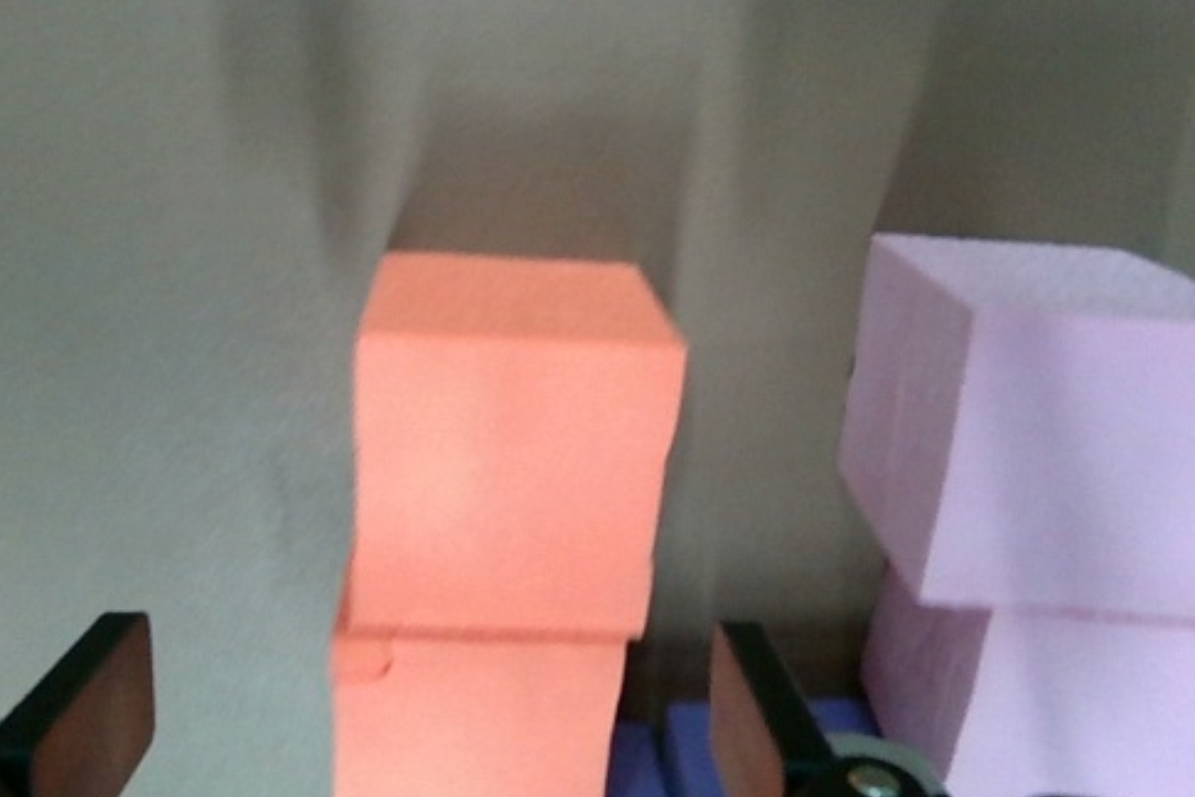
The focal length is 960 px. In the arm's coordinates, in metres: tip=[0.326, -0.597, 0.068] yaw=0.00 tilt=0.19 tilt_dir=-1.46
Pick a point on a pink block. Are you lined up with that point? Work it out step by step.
Pink block: pixel (1144, 717)
Spot straight below the gripper: (438, 610)
Error right in the picture ~ 0.144 m
Error up in the picture ~ -0.031 m
Picture right, in the arm's axes = (cos(yaw), sin(yaw)) = (cos(0.00), sin(0.00)) = (1.000, 0.000)
Picture up, in the arm's axes = (-sin(yaw), cos(yaw)) = (0.000, 1.000)
Move = error right * picture right + error up * picture up = 0.144 * (1.000, 0.000) + (-0.031) * (0.000, 1.000) = (0.144, -0.031) m
Goal = tip + move = (0.326, -0.597) + (0.144, -0.031) = (0.470, -0.628) m
Length of the move = sqrt(0.144**2 + (-0.031)**2) = 0.147 m
Lined up (within 0.02 m)? 0.147 >= 0.02, so no
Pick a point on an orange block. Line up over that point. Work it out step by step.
Orange block: pixel (468, 741)
Spot straight below the gripper: (438, 610)
Error right in the picture ~ 0.005 m
Error up in the picture ~ -0.033 m
Picture right, in the arm's axes = (cos(yaw), sin(yaw)) = (cos(0.00), sin(0.00)) = (1.000, 0.000)
Picture up, in the arm's axes = (-sin(yaw), cos(yaw)) = (0.000, 1.000)
Move = error right * picture right + error up * picture up = 0.005 * (1.000, 0.000) + (-0.033) * (0.000, 1.000) = (0.005, -0.033) m
Goal = tip + move = (0.326, -0.597) + (0.005, -0.033) = (0.331, -0.630) m
Length of the move = sqrt(0.005**2 + (-0.033)**2) = 0.033 m
Lined up before moving (within 0.02 m)? 0.033 >= 0.02, so no
